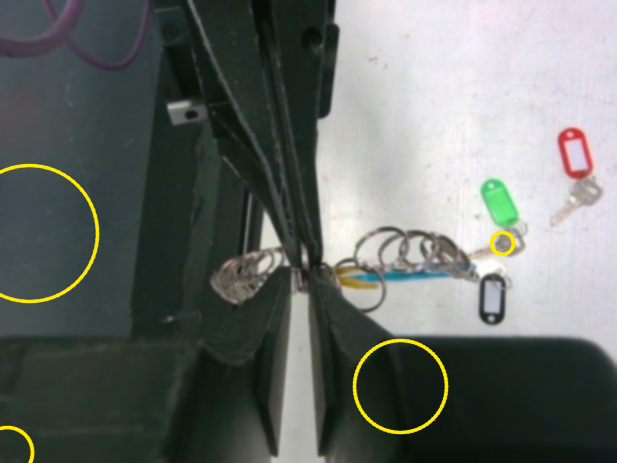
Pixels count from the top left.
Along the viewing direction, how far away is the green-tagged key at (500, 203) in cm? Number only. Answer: 36.3
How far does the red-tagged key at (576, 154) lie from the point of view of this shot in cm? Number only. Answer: 35.2
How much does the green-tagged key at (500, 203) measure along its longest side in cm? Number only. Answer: 5.1
